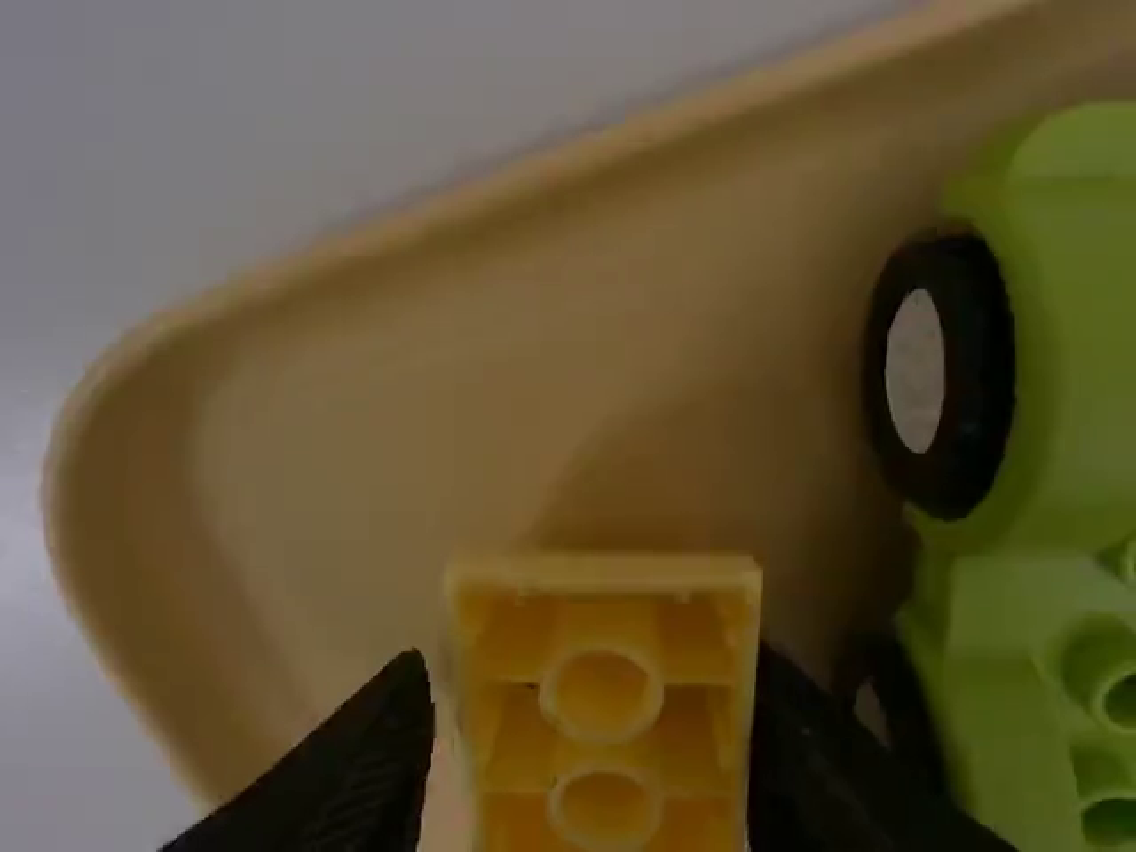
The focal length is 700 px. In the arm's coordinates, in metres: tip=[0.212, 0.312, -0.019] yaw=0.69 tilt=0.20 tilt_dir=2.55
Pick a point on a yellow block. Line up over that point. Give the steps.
Yellow block: pixel (604, 694)
Spot straight below the gripper: (586, 684)
Gap right in the image: about 0.002 m
Gap up in the image: about 0.010 m
Image right, in the arm's axes = (cos(yaw), sin(yaw)) = (cos(0.69), sin(0.69)) = (0.771, 0.637)
Image up, in the arm's axes = (-sin(yaw), cos(yaw)) = (-0.637, 0.771)
Move = gap right * image right + gap up * image up = 0.002 * (0.771, 0.637) + 0.010 * (-0.637, 0.771) = (-0.005, 0.009) m
New position = tip + move = (0.212, 0.312) + (-0.005, 0.009) = (0.207, 0.321) m
Distance to move = sqrt((-0.005)^2 + 0.009^2) = 0.010 m
Lined up before moving (within 0.02 m)? 0.010 < 0.02, so yes
